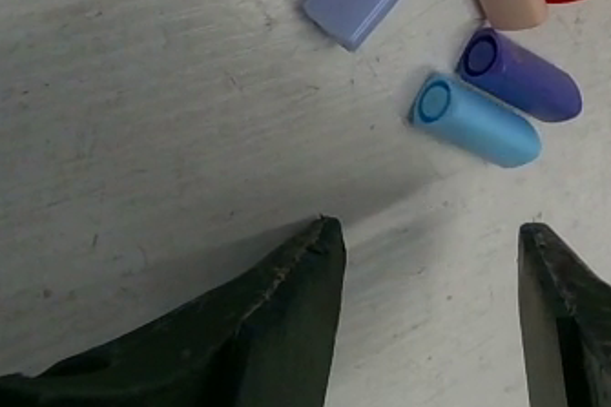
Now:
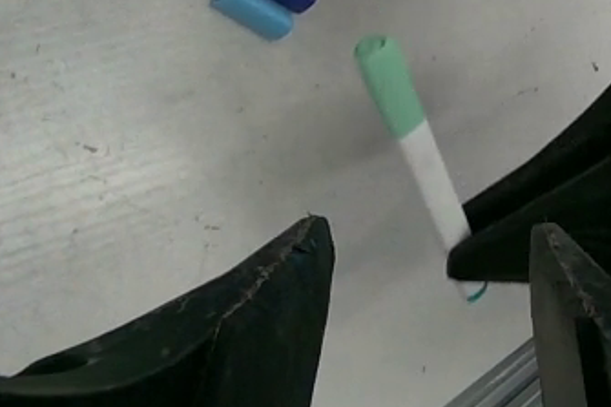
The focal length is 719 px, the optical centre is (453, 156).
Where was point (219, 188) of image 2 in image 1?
[371, 380]
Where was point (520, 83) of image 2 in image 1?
out of view
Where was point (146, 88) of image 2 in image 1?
hidden
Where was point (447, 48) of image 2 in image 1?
out of view
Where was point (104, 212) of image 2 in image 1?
out of view
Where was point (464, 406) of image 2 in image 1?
out of view
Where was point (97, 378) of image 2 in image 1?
on the gripper
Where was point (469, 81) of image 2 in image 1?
out of view
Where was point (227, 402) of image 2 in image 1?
on the gripper
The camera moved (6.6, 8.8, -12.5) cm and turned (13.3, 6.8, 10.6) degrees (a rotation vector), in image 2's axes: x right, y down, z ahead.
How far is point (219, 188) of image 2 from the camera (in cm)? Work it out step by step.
Match in image 1: (371, 380)
Lens distortion: small
Without the rotation = (371, 380) rotated by (-13.3, -6.8, -10.6) degrees = (334, 609)
Disparity in y = 609 − 188 = 421 px
Pixels from centre = 609 − 156 = 453 px
Depth = (focal length × move down − pixels from centre × move ahead) ÷ disparity = (719 × 8.8 − 453 × (-12.5)) ÷ 421 = (6327.2 − (-5662.5)) ÷ 421 = 11989.7 ÷ 421 = 28.5 cm
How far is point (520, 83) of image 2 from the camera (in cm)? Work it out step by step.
Match in image 1: out of view, so can't triangulate
Depth by eye ≈ 41.2 cm
